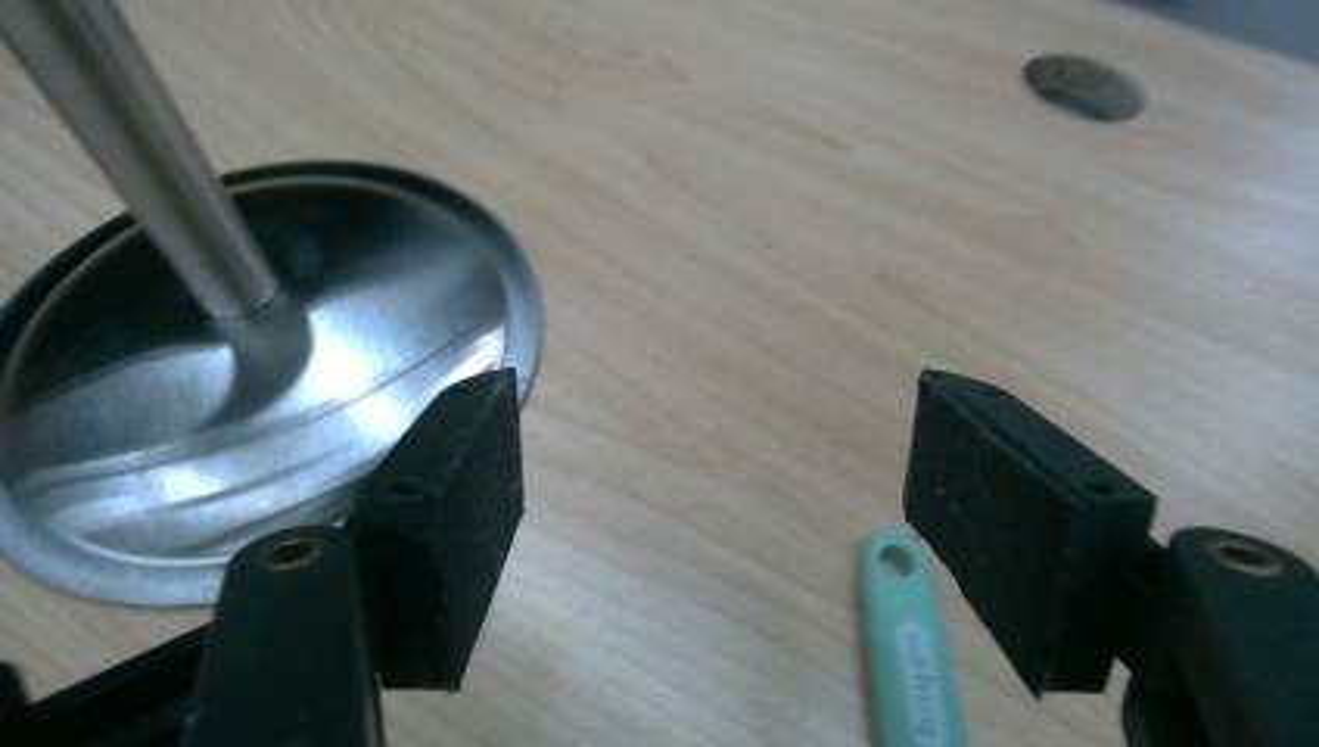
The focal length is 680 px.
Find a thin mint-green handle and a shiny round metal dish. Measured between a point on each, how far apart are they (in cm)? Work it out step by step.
Thin mint-green handle: pixel (909, 639), depth ~ 14.1 cm
Shiny round metal dish: pixel (188, 452), depth ~ 16.2 cm
Difference across the image ~ 17.0 cm
Depth difference = 16.2 - 14.1 = 2.1 cm
Distance = sqrt(difference across the image**2 + depth difference**2) = sqrt(17.0**2 + 2.1**2) = 17.1 cm
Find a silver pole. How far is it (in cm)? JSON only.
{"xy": [147, 154], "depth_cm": 13.1}
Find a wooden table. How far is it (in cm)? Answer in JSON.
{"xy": [810, 247], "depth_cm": 22.0}
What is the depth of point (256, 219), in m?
0.207
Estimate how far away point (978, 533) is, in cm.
8.5
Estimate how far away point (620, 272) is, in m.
0.209
